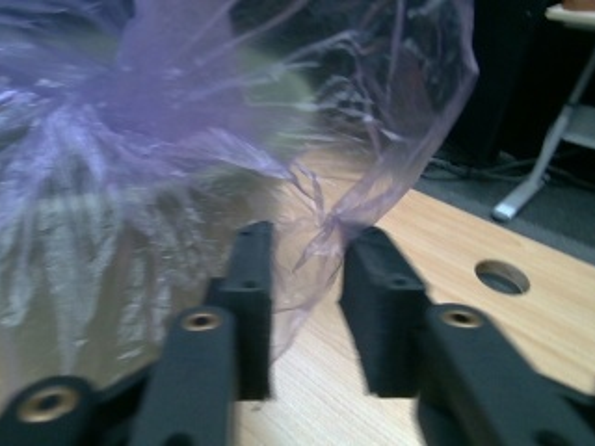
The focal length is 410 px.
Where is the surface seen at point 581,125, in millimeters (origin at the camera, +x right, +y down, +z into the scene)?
(1100, -380, 1635)

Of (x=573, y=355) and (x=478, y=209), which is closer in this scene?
(x=573, y=355)

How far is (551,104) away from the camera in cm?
168.7

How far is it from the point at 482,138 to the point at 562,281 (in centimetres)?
144.9

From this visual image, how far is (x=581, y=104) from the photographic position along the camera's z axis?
162.7 cm

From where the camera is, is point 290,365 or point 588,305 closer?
point 290,365

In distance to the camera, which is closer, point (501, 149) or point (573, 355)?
point (573, 355)

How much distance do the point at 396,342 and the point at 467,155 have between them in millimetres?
1915

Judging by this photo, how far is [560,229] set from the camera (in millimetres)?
1602

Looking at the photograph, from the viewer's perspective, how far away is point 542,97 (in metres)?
1.683

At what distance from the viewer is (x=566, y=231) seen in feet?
5.238

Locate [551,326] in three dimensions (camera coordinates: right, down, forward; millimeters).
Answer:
(215, 88, 355)

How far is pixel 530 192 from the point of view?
173.9 cm

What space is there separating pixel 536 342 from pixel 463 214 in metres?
0.180

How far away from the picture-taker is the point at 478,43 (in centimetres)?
159.7

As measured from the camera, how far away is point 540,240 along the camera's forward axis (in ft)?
5.041

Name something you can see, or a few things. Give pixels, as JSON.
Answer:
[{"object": "film", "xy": [66, 140]}]

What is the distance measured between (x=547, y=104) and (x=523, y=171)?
12.46 inches
